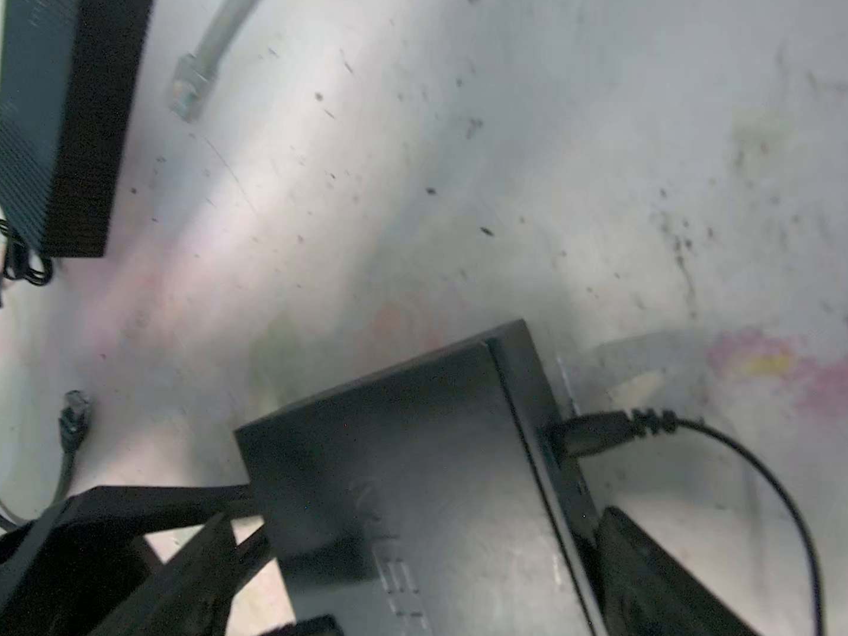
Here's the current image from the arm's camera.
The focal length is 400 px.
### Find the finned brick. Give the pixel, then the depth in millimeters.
(66, 92), 165 mm

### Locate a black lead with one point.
(594, 432)

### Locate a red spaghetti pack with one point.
Not in this picture

